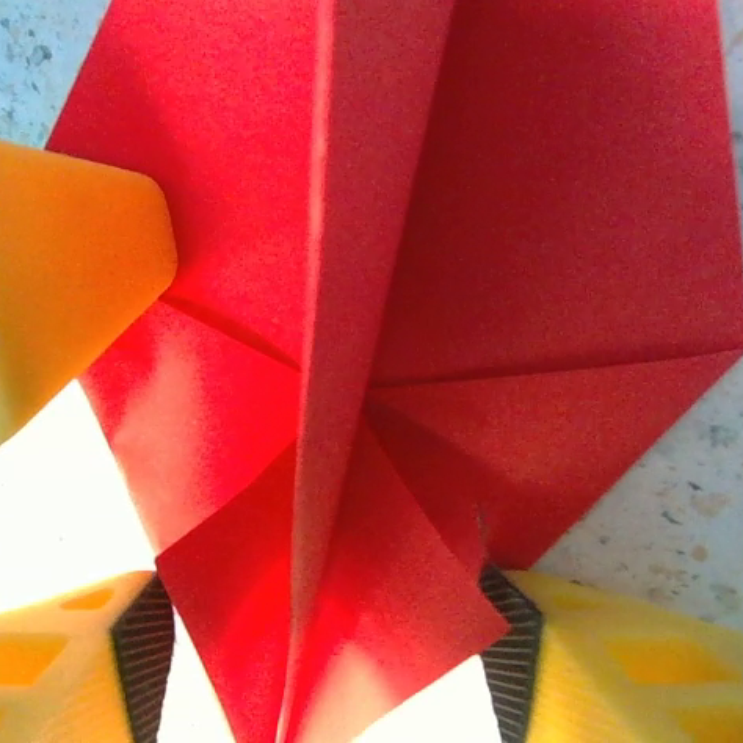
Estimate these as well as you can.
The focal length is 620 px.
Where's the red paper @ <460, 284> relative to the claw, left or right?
Right.
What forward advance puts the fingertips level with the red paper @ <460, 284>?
~0.006 metres.
